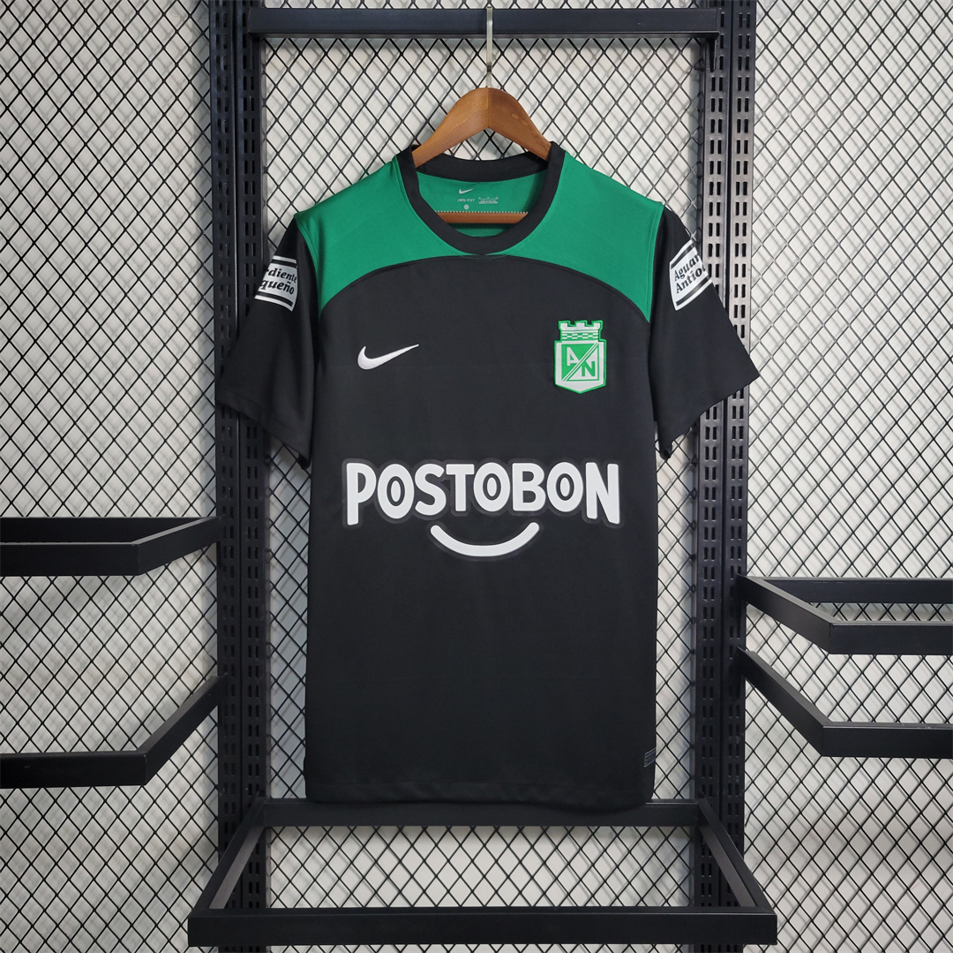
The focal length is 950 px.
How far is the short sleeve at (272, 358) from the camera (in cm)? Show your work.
Edges: (293, 221), (283, 444)
Real span ≈ 25.7 cm
Span in the image = √((293 − 283)² + (444 − 221)²) = 223 px
Distance from the camera = focal length × real span / span in the image = 950 × 25.7 / 223 = 109.5 cm
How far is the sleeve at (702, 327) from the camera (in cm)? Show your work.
Edges: (665, 208), (691, 426)
Real span ≈ 25.2 cm
Span in the image = √((691 − 665)² + (426 − 208)²) = 220 px
Distance from the camera = focal length × real span / span in the image = 950 × 25.2 / 220 = 108.8 cm
